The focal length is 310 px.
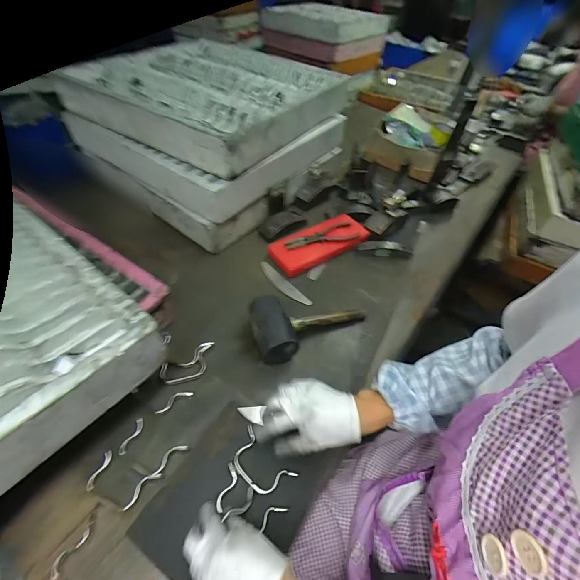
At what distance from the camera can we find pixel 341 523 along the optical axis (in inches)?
17.89

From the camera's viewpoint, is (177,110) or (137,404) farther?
(177,110)

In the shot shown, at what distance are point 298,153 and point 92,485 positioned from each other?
30.82 inches

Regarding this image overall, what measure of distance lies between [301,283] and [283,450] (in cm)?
36.3

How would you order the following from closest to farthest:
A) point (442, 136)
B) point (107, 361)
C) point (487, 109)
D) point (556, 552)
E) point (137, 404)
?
point (556, 552), point (107, 361), point (137, 404), point (442, 136), point (487, 109)

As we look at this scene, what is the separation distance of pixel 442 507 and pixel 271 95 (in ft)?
2.761

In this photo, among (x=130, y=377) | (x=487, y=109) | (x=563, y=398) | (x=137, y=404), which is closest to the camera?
(x=563, y=398)

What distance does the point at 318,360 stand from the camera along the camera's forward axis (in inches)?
22.48

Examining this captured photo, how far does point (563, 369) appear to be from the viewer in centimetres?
20.8

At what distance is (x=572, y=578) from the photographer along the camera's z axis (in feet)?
0.478

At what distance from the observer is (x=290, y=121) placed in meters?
0.709

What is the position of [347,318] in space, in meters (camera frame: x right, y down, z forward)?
(0.116, 0.056, 0.613)

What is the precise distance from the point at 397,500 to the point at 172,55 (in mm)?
1153

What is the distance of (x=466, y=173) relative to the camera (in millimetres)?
1085

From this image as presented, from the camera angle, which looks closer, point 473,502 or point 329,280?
point 473,502

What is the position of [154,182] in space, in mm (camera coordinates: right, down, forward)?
(-315, -249, 709)

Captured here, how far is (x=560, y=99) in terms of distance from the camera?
1.573 m

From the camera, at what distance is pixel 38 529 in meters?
0.387

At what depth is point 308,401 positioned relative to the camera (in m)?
0.401

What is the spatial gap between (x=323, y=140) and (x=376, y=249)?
1.221 feet

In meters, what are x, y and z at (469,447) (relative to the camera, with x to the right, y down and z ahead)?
(0.143, 0.126, 0.244)

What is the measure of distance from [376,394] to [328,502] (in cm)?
19.8

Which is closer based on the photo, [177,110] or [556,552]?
[556,552]
